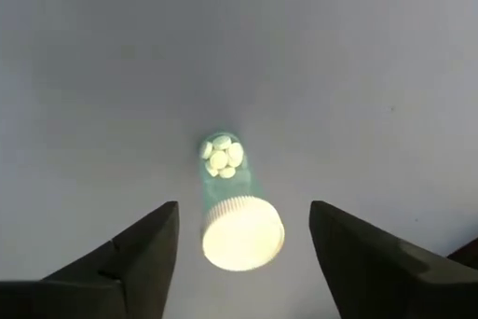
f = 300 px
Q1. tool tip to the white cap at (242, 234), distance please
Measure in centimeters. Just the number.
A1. 1.5

